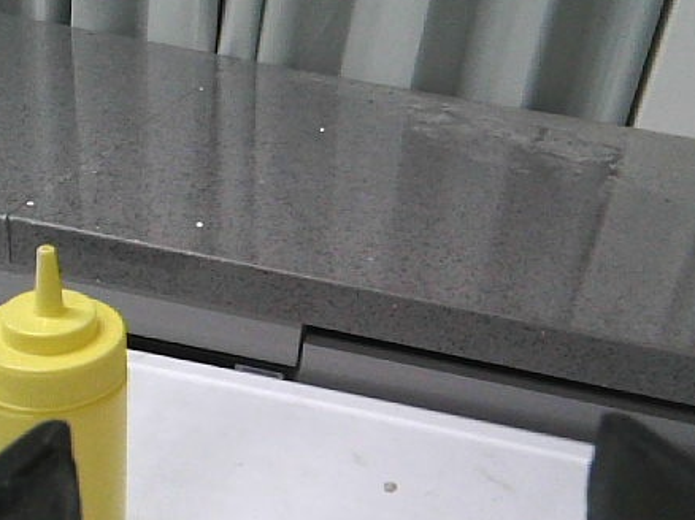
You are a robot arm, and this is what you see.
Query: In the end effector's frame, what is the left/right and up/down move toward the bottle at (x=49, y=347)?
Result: Left 117 mm / down 70 mm
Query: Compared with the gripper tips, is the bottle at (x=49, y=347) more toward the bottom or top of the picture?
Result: Top
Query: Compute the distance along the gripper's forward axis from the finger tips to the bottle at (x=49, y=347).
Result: 181 mm
